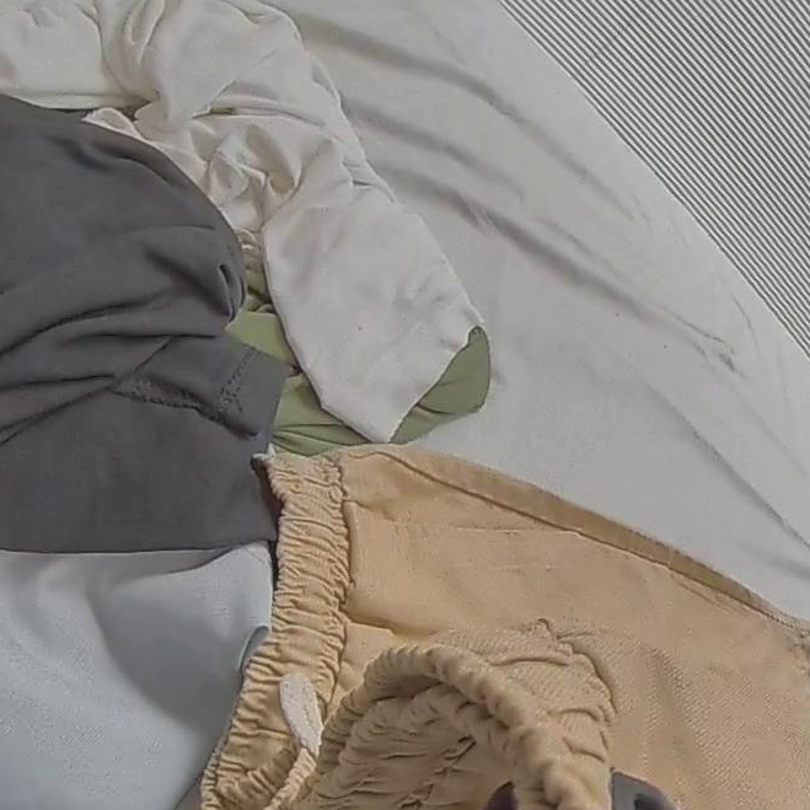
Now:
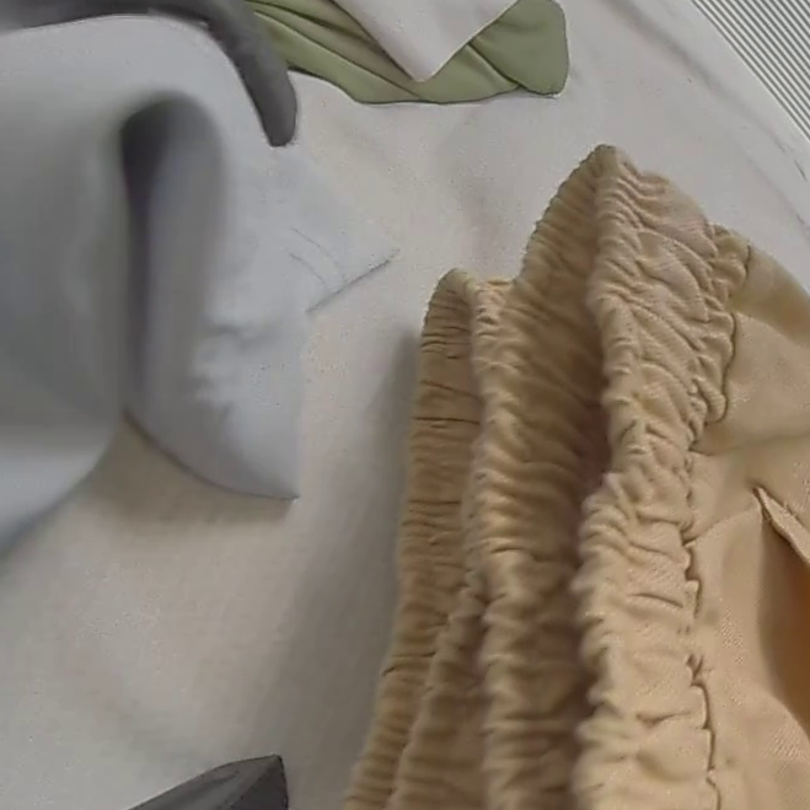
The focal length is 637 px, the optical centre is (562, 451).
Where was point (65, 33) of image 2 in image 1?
[219, 576]
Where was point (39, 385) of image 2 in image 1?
[218, 700]
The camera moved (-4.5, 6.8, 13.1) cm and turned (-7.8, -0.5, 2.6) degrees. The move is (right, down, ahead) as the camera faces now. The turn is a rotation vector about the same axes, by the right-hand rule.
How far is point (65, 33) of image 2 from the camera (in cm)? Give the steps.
Match in image 1: (219, 576)
Lens distortion: too large to triangulate
Depth by eye ≈ 5.5 cm
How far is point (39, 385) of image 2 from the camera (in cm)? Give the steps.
Match in image 1: (218, 700)
Lens distortion: too large to triangulate
Depth by eye ≈ 6.3 cm
